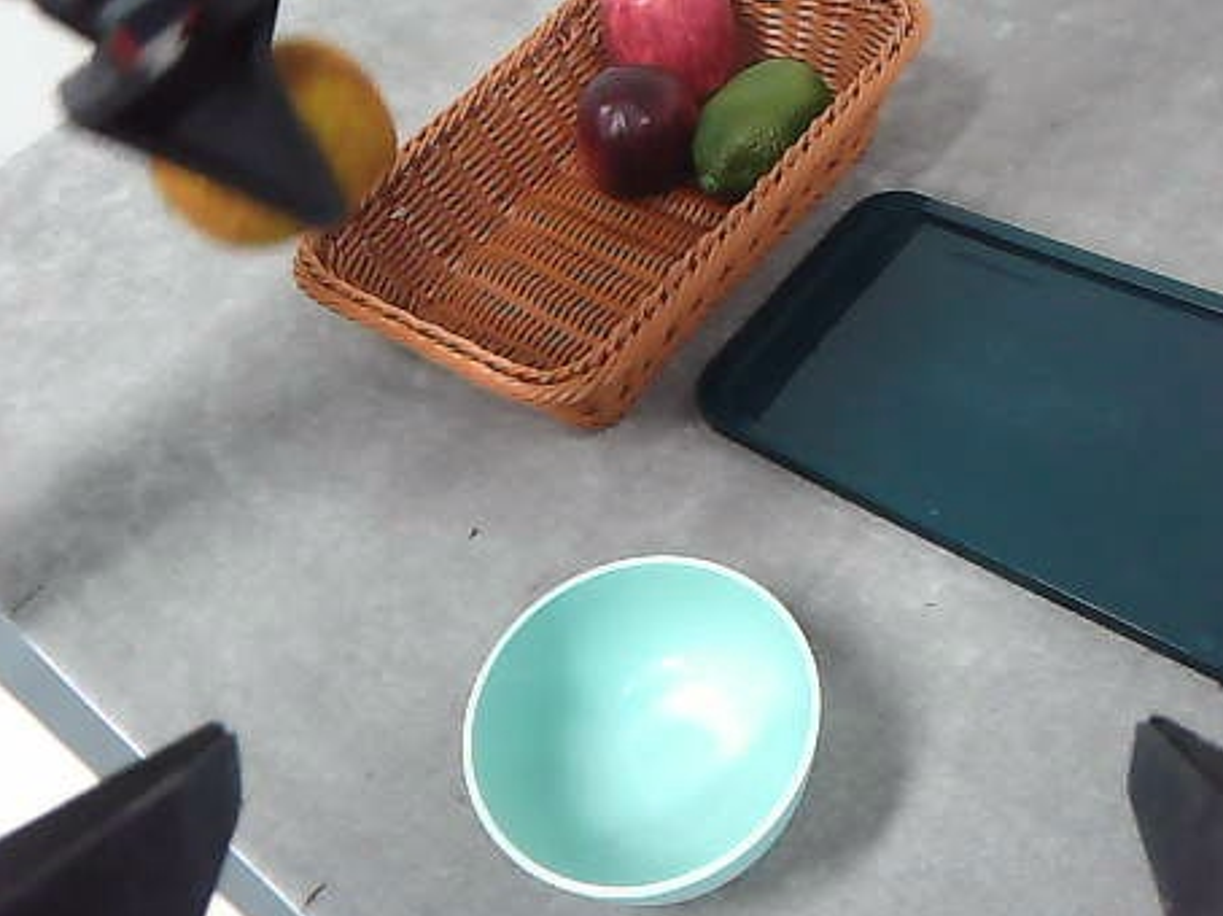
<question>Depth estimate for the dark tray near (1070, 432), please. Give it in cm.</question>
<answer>48.9 centimeters</answer>
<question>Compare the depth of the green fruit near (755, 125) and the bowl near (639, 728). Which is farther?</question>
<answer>The green fruit</answer>
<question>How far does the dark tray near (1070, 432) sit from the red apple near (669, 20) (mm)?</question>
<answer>286 millimeters</answer>
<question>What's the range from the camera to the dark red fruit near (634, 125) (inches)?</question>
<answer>22.5 inches</answer>
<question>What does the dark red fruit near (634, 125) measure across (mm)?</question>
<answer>55 millimeters</answer>
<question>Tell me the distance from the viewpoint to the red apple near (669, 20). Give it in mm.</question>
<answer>600 millimeters</answer>
